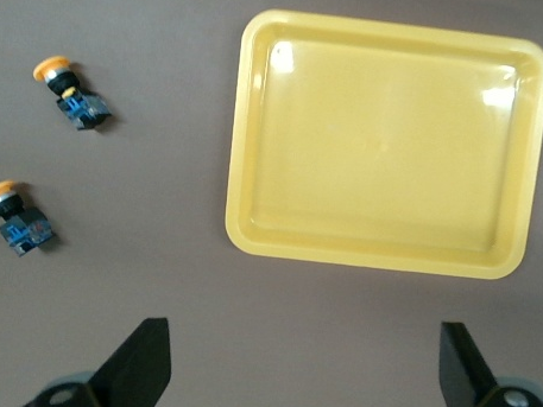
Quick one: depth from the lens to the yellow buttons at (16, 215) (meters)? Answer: 0.505 meters.
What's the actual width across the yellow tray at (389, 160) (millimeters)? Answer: 337 millimeters.
